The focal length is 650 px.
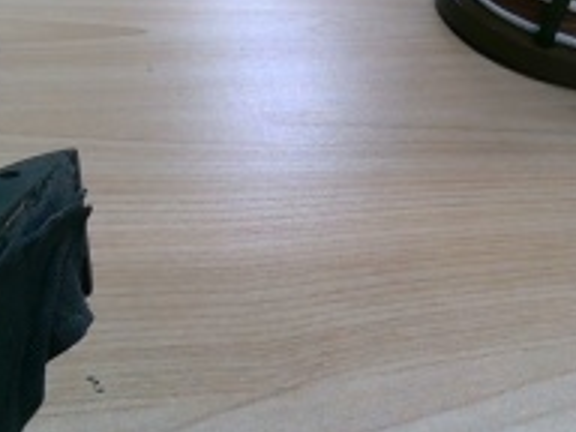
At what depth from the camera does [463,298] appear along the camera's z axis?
0.167 meters

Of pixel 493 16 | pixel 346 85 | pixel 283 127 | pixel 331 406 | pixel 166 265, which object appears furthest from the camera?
pixel 493 16

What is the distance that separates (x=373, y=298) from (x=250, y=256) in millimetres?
33

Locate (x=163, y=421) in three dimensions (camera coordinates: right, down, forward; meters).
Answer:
(-0.025, 0.041, 0.133)

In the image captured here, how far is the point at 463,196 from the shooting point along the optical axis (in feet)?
0.640

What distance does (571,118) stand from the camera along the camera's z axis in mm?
235

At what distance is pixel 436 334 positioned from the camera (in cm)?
15.7

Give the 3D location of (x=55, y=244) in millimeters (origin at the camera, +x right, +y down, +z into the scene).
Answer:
(-30, 4, 86)

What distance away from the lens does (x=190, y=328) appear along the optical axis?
5.86 inches

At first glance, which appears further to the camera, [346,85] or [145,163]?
[346,85]

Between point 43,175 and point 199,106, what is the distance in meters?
0.123

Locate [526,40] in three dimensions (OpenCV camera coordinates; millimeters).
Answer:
(93, -68, 247)

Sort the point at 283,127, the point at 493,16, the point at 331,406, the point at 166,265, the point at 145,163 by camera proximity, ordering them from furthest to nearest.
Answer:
the point at 493,16 → the point at 283,127 → the point at 145,163 → the point at 166,265 → the point at 331,406

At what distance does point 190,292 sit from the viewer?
15.6 centimetres

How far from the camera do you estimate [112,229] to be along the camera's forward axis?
16.6 cm

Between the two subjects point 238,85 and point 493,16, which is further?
point 493,16

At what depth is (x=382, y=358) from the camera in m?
0.151

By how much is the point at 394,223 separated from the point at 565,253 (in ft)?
0.163

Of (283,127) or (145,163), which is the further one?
(283,127)

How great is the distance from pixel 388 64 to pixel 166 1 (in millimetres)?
90

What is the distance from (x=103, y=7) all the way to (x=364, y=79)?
0.102 metres

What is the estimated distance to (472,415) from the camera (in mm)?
144

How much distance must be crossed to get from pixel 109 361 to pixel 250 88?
0.110 metres
